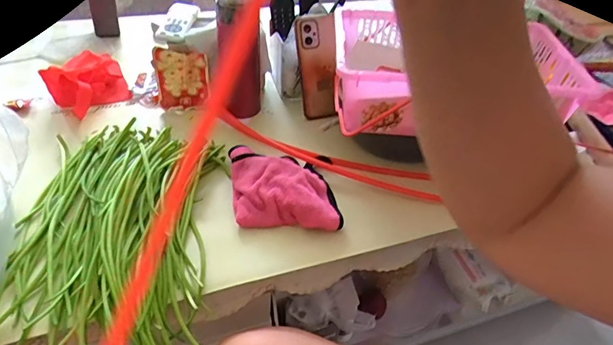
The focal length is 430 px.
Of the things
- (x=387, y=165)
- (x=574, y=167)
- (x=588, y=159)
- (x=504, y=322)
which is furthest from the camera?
(x=504, y=322)

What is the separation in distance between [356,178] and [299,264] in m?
0.16

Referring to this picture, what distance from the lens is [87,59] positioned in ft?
2.49

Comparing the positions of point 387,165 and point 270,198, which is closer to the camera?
point 270,198

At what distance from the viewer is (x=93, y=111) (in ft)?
2.35

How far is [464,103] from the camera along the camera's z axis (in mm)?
247

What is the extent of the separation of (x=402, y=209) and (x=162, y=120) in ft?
1.38

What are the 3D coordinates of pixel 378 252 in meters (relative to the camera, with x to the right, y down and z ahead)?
(0.093, 0.104, 0.558)

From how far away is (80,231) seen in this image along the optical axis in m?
0.51

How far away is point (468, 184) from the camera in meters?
0.32

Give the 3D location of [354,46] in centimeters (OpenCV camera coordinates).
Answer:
(8.1, -21.0, 71.8)

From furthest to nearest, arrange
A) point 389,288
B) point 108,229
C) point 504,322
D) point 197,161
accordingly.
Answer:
point 504,322, point 389,288, point 197,161, point 108,229

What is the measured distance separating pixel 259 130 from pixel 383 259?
32.7 centimetres

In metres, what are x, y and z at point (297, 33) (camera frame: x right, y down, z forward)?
(-0.016, -0.228, 0.709)

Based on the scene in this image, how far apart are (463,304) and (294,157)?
50.0cm

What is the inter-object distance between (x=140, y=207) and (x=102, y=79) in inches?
12.94

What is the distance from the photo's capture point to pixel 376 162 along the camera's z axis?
0.68 meters

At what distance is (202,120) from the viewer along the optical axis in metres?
0.73

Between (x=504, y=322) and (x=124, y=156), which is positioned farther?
(x=504, y=322)

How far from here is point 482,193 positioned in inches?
12.65

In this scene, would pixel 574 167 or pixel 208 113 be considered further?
pixel 208 113

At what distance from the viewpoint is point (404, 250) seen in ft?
1.87

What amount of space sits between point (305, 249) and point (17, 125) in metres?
0.35
